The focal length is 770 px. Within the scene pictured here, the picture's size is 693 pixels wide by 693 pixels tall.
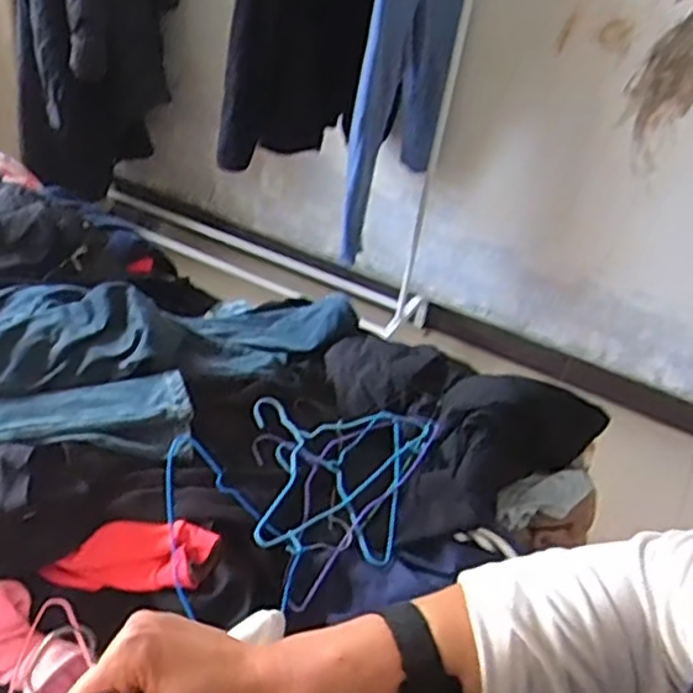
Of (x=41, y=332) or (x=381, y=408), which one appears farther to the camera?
(x=381, y=408)

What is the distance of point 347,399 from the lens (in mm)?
1332

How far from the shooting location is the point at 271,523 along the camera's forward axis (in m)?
1.048

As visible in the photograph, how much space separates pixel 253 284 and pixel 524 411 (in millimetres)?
1304

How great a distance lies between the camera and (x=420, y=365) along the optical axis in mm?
1390

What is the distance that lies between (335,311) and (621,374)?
1.156m

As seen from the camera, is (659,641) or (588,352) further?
(588,352)

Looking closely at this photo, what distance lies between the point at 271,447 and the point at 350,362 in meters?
0.293

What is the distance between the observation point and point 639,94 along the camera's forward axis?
193.3cm

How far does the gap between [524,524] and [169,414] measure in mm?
590

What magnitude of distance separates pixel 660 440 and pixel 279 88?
140.0 cm

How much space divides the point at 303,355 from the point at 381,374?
0.463ft

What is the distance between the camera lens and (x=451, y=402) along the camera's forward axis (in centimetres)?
131.3

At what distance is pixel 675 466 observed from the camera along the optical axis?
2.203m

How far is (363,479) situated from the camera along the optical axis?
1.212m

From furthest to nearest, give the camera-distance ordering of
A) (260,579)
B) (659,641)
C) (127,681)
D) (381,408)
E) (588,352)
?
(588,352), (381,408), (260,579), (659,641), (127,681)

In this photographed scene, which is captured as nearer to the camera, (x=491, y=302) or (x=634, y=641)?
(x=634, y=641)

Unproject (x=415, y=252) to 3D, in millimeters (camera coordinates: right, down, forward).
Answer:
(195, -272, 2347)

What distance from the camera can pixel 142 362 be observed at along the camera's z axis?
1133 millimetres

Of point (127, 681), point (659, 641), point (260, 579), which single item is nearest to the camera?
point (127, 681)

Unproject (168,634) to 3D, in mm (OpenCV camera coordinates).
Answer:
(-101, 165, 422)

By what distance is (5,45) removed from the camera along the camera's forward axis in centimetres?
215.1

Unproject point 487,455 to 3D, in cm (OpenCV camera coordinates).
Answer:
(21.3, 17.1, 122.7)
